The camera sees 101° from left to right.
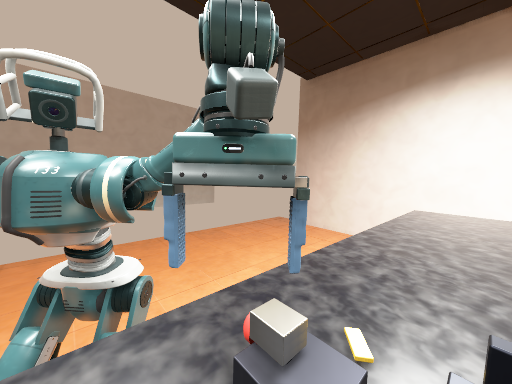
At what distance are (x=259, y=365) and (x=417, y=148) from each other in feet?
14.291

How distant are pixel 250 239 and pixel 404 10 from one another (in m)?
4.098

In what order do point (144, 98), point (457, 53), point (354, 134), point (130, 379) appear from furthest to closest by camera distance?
point (144, 98) → point (354, 134) → point (457, 53) → point (130, 379)

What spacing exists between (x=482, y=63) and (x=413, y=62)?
2.843ft

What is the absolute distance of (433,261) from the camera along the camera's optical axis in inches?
24.96

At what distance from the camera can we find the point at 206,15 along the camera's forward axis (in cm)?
16.9

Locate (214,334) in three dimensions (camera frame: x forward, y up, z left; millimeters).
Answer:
(323, -219, 64)

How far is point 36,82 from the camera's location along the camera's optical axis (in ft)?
1.648

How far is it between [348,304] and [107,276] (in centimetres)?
69.7

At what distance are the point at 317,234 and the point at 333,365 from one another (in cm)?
434.7

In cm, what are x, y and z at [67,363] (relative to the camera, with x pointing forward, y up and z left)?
(26.9, -21.9, 24.1)

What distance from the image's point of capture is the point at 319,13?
2.949 metres

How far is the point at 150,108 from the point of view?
22.292 ft

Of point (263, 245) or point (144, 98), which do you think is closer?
point (263, 245)

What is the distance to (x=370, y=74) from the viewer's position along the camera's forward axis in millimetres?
4009

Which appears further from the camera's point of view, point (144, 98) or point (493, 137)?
point (144, 98)

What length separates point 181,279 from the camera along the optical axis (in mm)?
2376

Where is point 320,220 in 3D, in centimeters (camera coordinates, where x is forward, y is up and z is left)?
(490.9, -66.6, -150.6)

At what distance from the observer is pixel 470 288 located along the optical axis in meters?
0.482

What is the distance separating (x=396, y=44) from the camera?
11.768 feet

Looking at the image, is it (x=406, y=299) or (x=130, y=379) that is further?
(x=406, y=299)

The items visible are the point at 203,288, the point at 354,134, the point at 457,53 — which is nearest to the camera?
the point at 203,288

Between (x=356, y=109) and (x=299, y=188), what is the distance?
4.782 metres
